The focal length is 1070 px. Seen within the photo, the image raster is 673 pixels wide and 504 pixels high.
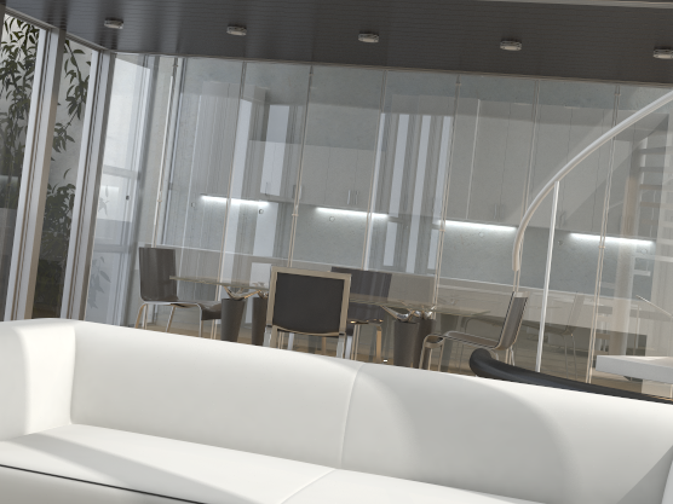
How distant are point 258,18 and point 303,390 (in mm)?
4720

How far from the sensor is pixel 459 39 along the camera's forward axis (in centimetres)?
776

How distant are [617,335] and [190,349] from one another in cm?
565

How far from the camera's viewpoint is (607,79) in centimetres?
871

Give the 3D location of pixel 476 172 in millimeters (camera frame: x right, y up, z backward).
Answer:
(1188, 680, -9093)

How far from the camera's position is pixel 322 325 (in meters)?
7.23

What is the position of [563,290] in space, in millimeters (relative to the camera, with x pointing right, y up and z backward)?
(1871, -318, -8861)

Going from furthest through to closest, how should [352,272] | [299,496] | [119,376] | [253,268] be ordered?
[253,268] → [352,272] → [119,376] → [299,496]

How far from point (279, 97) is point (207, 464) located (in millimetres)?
6587

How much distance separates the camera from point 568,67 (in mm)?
8369

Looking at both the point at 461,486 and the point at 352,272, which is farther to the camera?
the point at 352,272

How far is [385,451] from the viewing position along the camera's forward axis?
3552 mm

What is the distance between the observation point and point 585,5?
20.8 feet

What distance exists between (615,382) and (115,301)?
4545 millimetres

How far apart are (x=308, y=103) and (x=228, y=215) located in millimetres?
1260

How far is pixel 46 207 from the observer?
31.4 ft

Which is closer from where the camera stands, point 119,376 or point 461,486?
point 461,486

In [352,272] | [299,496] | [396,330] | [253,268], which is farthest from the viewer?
[253,268]

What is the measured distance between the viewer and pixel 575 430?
134 inches

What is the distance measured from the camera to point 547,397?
138 inches

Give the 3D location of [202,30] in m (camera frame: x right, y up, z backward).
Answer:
(-1.07, 1.78, -8.56)

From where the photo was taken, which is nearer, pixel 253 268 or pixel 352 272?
pixel 352 272

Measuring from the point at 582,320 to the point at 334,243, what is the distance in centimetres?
222
